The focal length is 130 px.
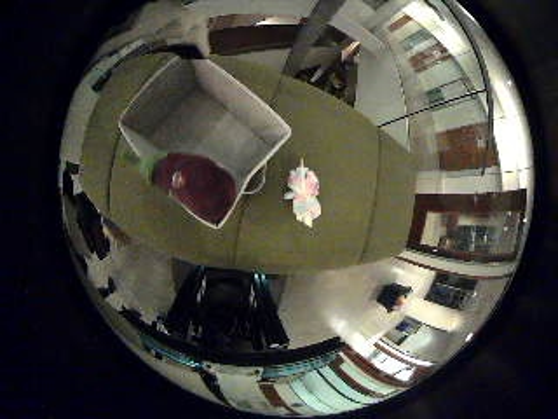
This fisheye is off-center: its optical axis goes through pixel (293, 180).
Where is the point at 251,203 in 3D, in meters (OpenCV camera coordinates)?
(-0.131, 0.072, 0.371)

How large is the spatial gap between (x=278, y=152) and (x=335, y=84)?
16.190ft

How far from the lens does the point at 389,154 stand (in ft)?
2.119

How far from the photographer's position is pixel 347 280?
1.106 metres

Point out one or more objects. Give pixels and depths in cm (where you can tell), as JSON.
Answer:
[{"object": "green table", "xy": [349, 164], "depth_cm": 51.3}, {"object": "dark red toy", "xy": [203, 185]}, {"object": "pink toy", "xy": [302, 192], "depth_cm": 33.9}, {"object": "white container", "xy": [253, 123], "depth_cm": 31.2}]

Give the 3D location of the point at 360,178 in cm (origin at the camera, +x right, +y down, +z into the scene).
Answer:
(27.5, 0.1, 53.3)

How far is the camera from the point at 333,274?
1.044 meters

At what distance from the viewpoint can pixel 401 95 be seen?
6.090ft

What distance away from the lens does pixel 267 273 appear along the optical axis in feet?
1.243

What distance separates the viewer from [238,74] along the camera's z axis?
1.189 ft

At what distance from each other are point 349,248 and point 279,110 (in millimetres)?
612

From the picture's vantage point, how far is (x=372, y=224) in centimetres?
56.0

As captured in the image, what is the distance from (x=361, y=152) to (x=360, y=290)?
5.523 ft

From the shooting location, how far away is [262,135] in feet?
1.135

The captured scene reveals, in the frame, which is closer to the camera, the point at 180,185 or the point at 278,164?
the point at 180,185

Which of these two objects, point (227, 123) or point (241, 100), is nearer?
point (241, 100)

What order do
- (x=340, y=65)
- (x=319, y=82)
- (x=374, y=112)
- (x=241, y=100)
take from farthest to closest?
1. (x=340, y=65)
2. (x=319, y=82)
3. (x=374, y=112)
4. (x=241, y=100)

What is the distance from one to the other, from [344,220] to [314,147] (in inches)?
12.08
